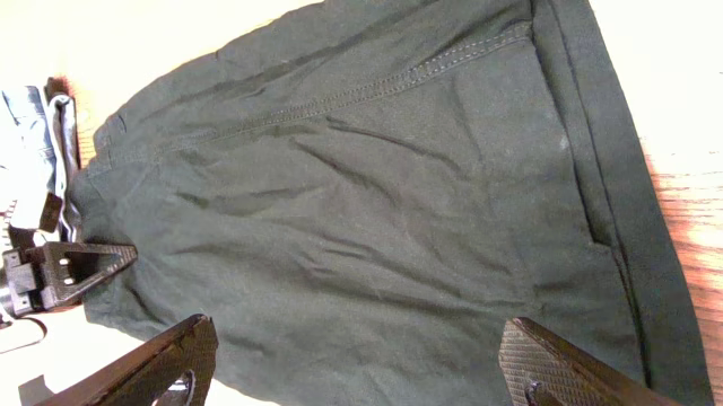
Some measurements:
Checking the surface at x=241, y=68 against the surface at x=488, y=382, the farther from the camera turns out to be the surface at x=241, y=68.
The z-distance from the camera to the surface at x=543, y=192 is 185 millimeters.
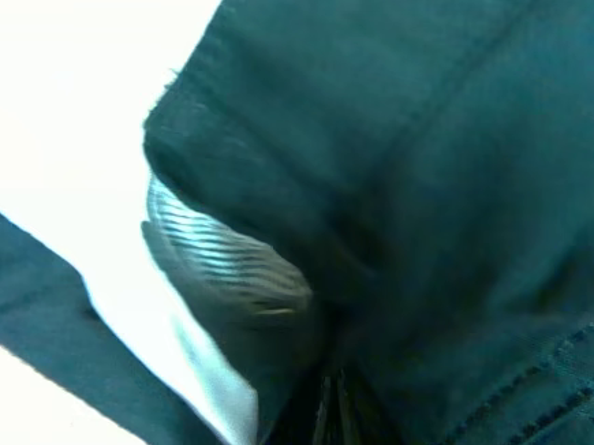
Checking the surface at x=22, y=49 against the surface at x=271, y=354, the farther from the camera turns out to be the surface at x=22, y=49.
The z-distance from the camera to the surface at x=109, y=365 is 129 millimeters.
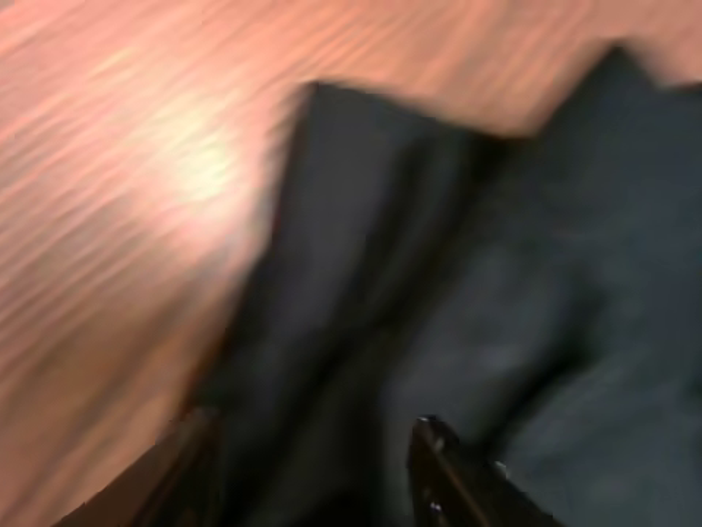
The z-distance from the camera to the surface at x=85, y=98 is 137 millimeters.
